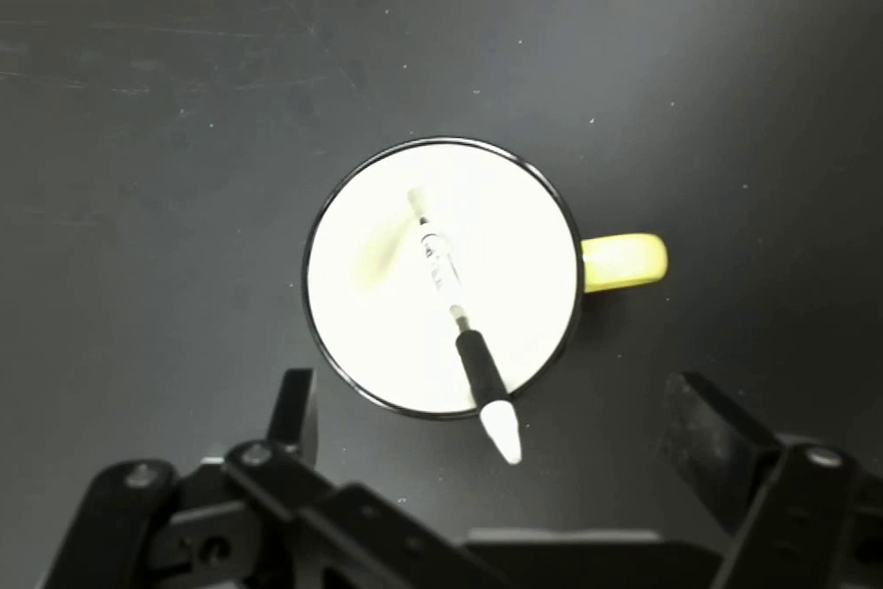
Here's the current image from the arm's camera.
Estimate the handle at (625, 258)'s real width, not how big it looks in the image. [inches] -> 0.7 inches
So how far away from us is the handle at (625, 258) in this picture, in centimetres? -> 21.7 centimetres
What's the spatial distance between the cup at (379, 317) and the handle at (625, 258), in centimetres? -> 8.7 centimetres
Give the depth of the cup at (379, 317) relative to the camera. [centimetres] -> 23.5 centimetres
